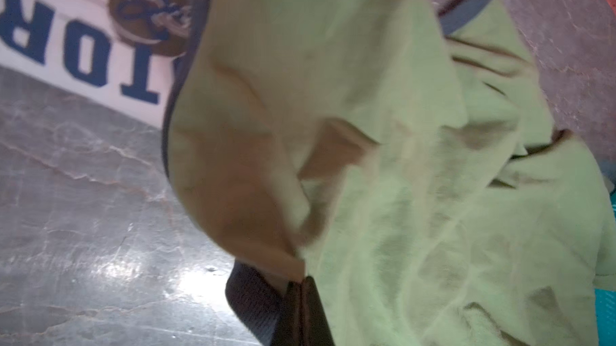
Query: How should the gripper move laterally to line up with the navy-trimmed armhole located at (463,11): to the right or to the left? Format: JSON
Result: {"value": "right"}
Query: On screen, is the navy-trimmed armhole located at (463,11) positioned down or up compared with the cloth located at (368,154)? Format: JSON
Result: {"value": "up"}
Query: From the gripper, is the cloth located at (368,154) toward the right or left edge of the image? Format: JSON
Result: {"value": "right"}
